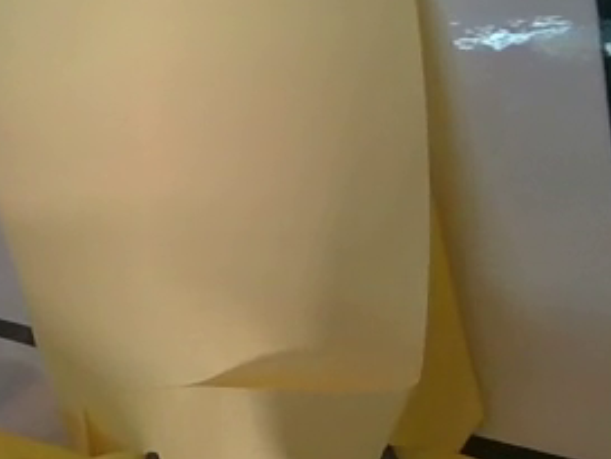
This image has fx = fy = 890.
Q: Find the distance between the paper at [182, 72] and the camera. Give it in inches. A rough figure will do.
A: From the lens, the paper at [182, 72] is about 4 inches away.
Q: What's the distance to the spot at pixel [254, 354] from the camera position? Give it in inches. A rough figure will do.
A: Relative to the camera, the spot at pixel [254, 354] sits at a depth of 5 inches.
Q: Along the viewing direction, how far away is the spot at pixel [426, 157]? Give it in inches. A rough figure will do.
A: The camera sees the spot at pixel [426, 157] at a depth of 4 inches.
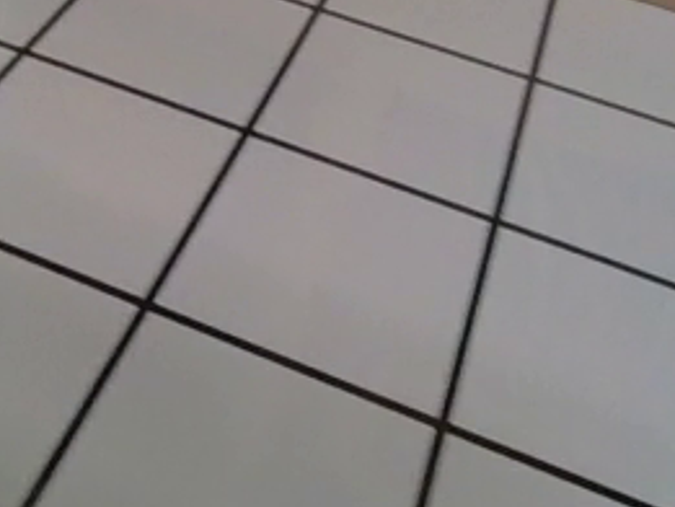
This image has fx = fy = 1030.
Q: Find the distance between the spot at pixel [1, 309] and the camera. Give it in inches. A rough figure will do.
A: From the lens, the spot at pixel [1, 309] is about 12 inches away.
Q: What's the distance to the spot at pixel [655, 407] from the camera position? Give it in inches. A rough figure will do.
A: Relative to the camera, the spot at pixel [655, 407] sits at a depth of 14 inches.
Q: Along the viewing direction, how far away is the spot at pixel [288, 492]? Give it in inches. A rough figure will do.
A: The camera sees the spot at pixel [288, 492] at a depth of 12 inches.
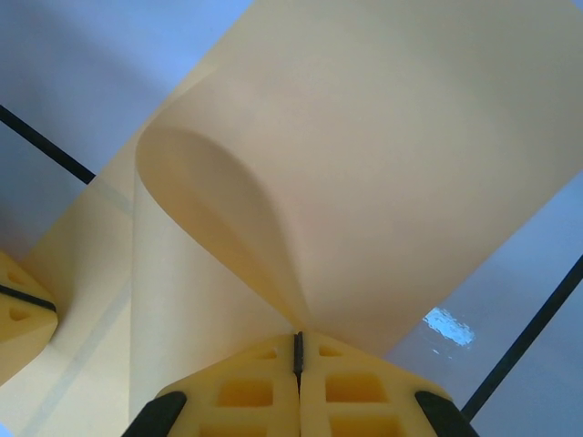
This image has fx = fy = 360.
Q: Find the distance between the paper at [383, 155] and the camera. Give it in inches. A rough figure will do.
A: From the lens, the paper at [383, 155] is about 4 inches away.
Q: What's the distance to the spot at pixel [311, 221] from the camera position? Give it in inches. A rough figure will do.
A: Relative to the camera, the spot at pixel [311, 221] sits at a depth of 4 inches.
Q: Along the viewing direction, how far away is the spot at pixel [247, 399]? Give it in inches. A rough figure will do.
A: The camera sees the spot at pixel [247, 399] at a depth of 3 inches.
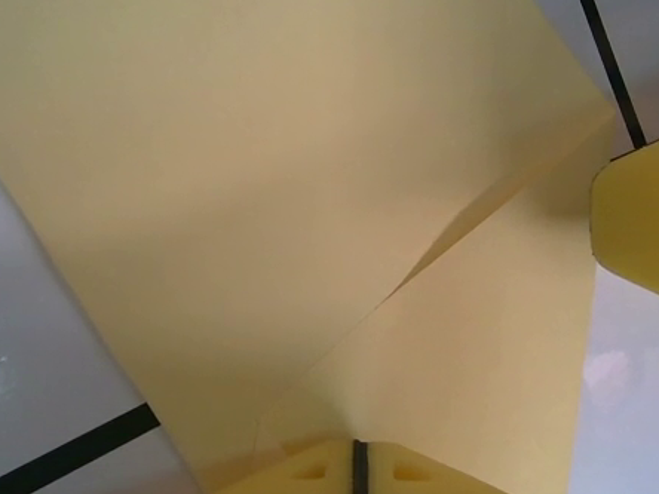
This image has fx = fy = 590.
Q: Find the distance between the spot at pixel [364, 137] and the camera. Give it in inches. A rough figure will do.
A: From the lens, the spot at pixel [364, 137] is about 4 inches away.
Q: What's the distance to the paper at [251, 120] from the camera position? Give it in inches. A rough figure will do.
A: Relative to the camera, the paper at [251, 120] sits at a depth of 4 inches.
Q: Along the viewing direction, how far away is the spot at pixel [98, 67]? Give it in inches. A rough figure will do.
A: The camera sees the spot at pixel [98, 67] at a depth of 3 inches.
